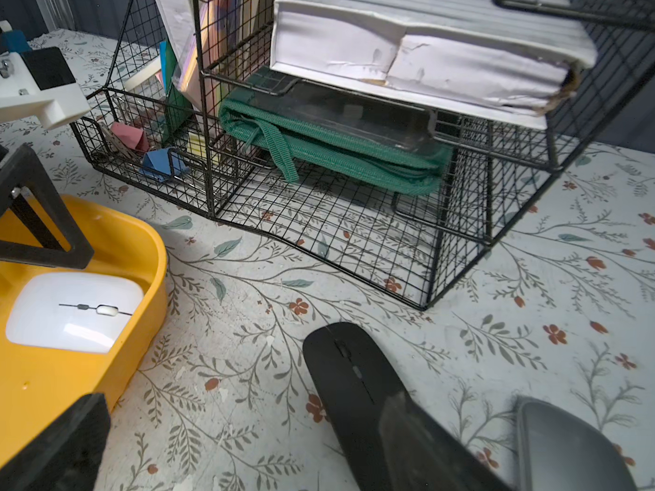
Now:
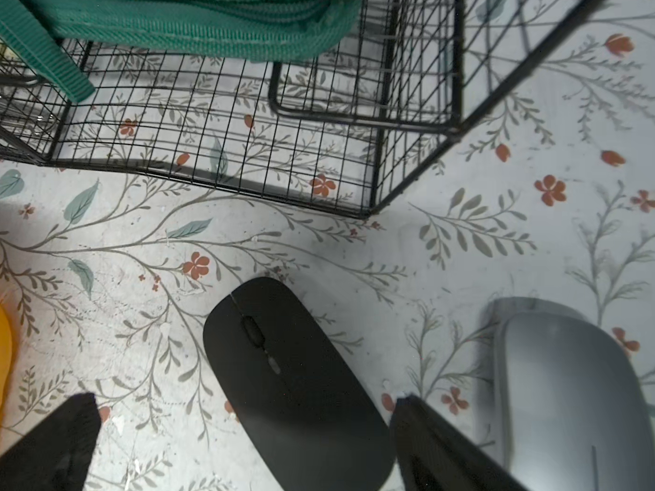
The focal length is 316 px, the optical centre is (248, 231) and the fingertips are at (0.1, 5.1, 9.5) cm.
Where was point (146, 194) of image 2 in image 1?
[271, 254]
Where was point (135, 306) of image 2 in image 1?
[251, 319]
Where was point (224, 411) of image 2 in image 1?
[304, 410]
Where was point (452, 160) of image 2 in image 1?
[483, 295]
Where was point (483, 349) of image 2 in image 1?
[508, 426]
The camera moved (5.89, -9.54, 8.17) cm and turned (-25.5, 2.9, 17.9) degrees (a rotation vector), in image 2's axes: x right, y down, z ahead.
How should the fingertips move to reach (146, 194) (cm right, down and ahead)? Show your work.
Match in image 1: (271, 254)
Lens distortion: small
With the camera's turn undone = (271, 254) rotated by (25.5, -2.9, -17.9) degrees = (239, 104)
Parallax in x = 239 - 146 = 93 px
Pixels from centre = 239 - 248 = -9 px
Depth = (focal length * move right - pixels from centre * move ahead) / parallax = (316 * 5.89 - (-9) * 8.17) / 93 = (1861.24 - (-73.53)) / 93 = 1934.77 / 93 = 20.8 cm
Right of the camera = (x - centre x) * depth / focal length = (146 - 248) * 20.8 / 316 = -6.7 cm
Down from the camera = (y - centre y) * depth / focal length = (194 - 231) * 20.8 / 316 = -2.4 cm
Offset = (right, down, depth) - fingertips = (-6.7, -2.4, 20.8) - (0.1, 5.1, 9.5) = (-6.8, -7.5, 11.3) cm
Between the fingers? no
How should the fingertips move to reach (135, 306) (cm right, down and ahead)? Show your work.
Match in image 1: (251, 319)
Lens distortion: small
With the camera's turn undone = (251, 319) rotated by (25.5, -2.9, -17.9) degrees = (240, 175)
Parallax in y = 175 - 306 = -131 px
Pixels from centre = 175 - 231 = -56 px
Depth = (focal length * move down - pixels from centre * move ahead) / parallax = (316 * (-9.54) - (-56) * 8.17) / (-131) = (-3014.64 - (-457.52)) / (-131) = -2557.12 / (-131) = 19.5 cm
Right of the camera ~ -6.9 cm
Down from the camera ~ 4.3 cm
Offset = (right, down, depth) - fingertips = (-6.9, 4.3, 19.5) - (0.1, 5.1, 9.5) = (-7.0, -0.8, 10.0) cm
Between the fingers? no
